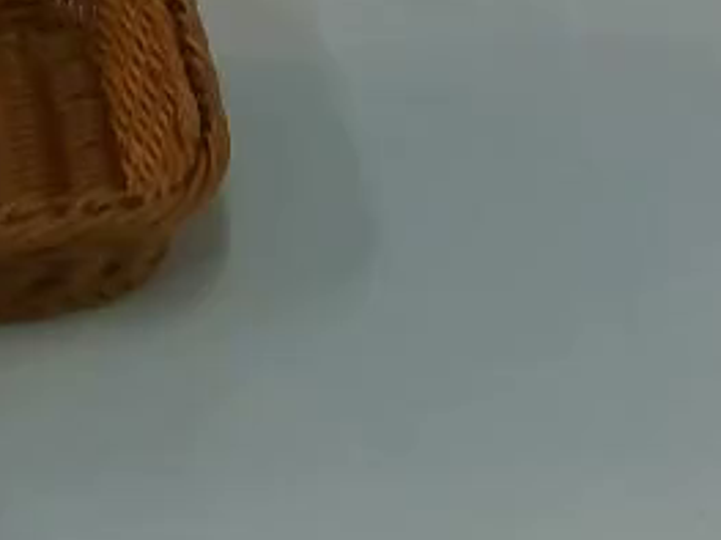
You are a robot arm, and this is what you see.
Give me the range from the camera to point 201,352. Measured from the camera, point 201,352 is 0.530 metres away.
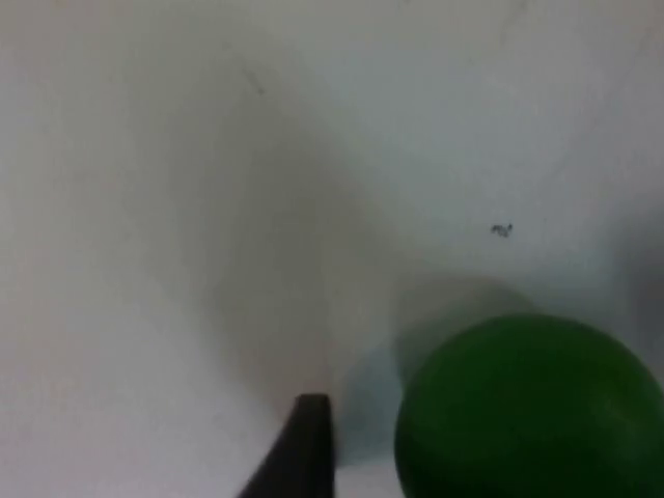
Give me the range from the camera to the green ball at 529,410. Measured from the camera, the green ball at 529,410 is 0.095 metres away.
